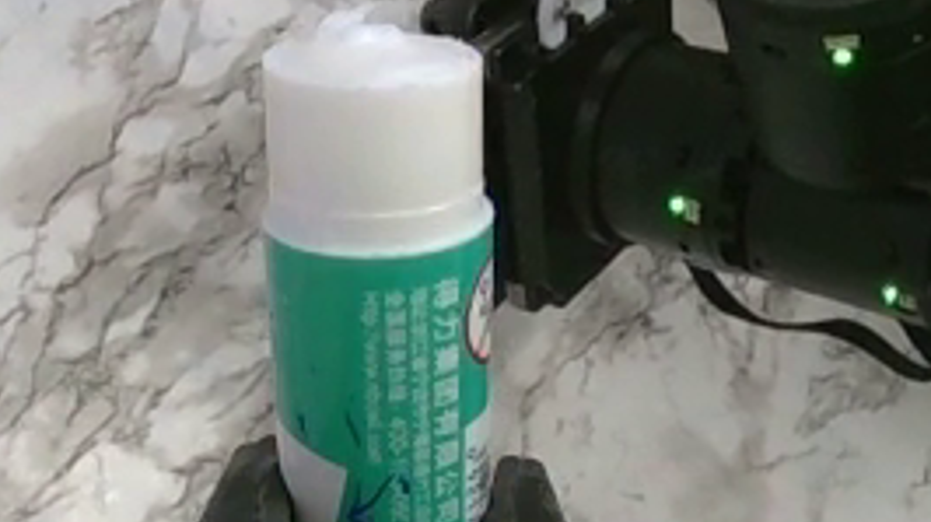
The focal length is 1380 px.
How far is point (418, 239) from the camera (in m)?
0.11
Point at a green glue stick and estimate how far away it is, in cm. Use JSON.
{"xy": [376, 215], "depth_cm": 10.8}
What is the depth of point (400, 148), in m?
0.11
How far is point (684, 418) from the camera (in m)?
0.51
